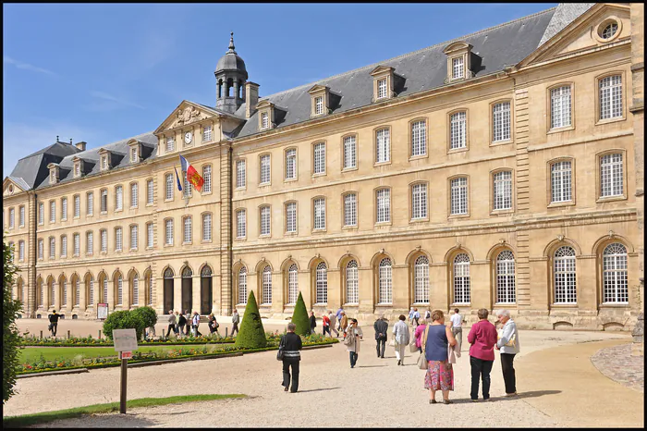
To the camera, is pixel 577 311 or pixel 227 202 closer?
pixel 577 311

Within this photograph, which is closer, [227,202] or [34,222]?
[227,202]

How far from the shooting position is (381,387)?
13.9 metres

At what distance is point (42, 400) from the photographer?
13523 mm

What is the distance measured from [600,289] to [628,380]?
15.5 metres

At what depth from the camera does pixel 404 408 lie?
11.2 m

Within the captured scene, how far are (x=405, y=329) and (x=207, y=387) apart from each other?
5.60 metres

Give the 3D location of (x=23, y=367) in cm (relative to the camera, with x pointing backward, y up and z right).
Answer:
(-1833, -376, -741)

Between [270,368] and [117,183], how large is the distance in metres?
38.0

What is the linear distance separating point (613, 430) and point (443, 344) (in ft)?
10.2

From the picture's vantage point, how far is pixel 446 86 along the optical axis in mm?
33219

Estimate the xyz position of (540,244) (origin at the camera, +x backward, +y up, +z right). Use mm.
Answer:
(-29750, -1168, 8694)

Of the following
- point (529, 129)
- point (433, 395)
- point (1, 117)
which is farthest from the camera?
point (529, 129)

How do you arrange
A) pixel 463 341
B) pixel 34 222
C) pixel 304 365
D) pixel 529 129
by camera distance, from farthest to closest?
pixel 34 222, pixel 529 129, pixel 463 341, pixel 304 365

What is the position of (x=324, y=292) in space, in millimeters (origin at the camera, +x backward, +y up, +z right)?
(-38594, -4016, 72)

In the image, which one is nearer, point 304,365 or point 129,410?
point 129,410

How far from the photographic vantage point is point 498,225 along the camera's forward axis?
31.5 metres

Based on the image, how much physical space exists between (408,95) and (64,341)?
18490 mm

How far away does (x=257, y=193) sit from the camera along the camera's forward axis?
138ft

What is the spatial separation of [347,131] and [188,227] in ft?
46.8

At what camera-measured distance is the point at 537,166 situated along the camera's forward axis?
98.7ft

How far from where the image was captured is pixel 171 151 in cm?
4762

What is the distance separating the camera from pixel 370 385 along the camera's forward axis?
14188 millimetres
